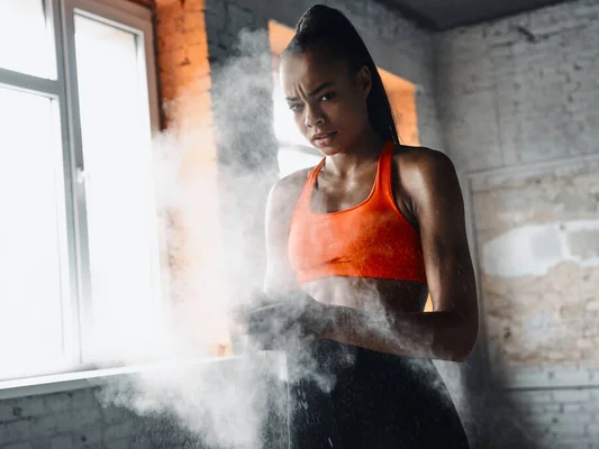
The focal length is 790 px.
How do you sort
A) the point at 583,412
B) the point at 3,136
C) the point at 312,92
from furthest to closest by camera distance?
the point at 583,412, the point at 3,136, the point at 312,92

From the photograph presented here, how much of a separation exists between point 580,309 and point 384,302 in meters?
4.96

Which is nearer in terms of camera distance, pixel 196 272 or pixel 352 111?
pixel 352 111

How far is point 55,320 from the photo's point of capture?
11.1 ft

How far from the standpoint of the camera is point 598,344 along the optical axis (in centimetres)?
595

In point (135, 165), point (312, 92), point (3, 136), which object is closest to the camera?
point (312, 92)

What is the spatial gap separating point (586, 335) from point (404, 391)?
4934 mm

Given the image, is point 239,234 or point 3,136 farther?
point 239,234

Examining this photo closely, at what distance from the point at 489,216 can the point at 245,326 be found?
5254mm

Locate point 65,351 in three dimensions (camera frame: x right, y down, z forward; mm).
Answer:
(-1022, 558, 3424)

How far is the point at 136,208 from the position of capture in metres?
3.88

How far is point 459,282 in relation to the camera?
4.74 ft

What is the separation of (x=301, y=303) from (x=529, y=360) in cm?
522

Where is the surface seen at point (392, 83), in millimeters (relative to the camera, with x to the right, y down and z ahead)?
(736, -1112, 6199)

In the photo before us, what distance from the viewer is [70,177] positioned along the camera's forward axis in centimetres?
352

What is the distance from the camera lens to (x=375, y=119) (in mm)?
1755

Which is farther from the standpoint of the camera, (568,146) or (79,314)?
(568,146)

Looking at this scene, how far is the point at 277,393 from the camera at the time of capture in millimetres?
2169

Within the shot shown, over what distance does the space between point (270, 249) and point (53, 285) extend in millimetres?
1898

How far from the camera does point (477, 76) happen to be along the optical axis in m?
6.49

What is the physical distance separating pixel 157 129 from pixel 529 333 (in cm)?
360

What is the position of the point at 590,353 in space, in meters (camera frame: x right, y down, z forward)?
(2.20, 0.97, 5.97)

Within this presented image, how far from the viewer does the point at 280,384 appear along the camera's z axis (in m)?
1.83
